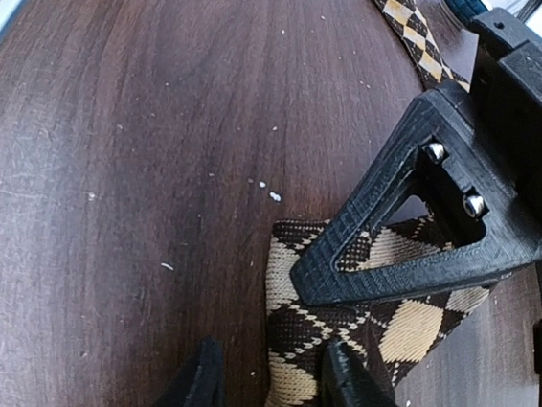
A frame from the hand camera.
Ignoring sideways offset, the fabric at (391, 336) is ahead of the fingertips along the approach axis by 2.3 cm.
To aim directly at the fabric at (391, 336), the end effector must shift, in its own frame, down.
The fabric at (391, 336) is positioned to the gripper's right.
